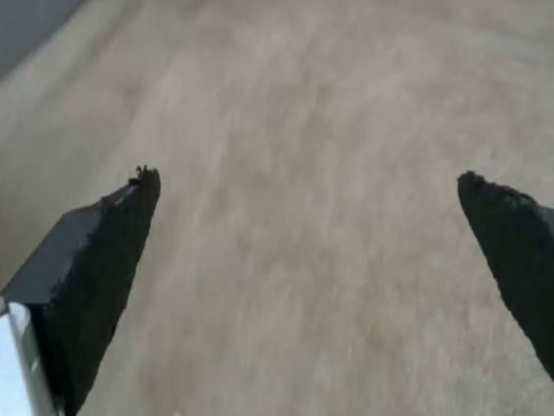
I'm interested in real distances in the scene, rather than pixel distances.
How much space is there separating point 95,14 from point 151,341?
23.77 inches

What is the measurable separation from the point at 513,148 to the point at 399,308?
0.323 metres

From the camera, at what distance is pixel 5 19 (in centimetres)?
64.6

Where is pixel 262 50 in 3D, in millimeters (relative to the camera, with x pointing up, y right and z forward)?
(239, -29, 734)

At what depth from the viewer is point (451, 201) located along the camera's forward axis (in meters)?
0.554

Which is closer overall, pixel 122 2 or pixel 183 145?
pixel 183 145

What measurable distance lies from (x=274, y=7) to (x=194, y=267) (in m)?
0.516

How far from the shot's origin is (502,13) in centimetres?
80.5

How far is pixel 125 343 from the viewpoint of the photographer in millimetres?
449

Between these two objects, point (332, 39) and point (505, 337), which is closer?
point (505, 337)

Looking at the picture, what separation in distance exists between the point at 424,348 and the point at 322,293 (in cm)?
13.2

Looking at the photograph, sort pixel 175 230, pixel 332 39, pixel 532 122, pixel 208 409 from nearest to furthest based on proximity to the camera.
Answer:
pixel 208 409 < pixel 175 230 < pixel 532 122 < pixel 332 39

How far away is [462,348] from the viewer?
0.448 m

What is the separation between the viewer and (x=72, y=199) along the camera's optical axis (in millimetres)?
548

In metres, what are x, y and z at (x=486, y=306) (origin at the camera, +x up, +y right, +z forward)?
(-0.095, 0.269, 0.473)

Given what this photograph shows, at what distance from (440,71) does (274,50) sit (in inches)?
12.94

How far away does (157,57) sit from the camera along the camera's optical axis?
28.20 inches

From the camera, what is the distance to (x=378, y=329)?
45.8 centimetres

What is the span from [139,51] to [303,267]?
0.483 m

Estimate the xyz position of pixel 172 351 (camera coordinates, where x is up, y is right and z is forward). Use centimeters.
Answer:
(-12.8, -12.3, 44.5)

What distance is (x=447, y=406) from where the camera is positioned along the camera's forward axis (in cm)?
41.7

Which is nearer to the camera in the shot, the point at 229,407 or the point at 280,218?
the point at 229,407

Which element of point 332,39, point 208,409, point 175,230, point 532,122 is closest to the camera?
point 208,409
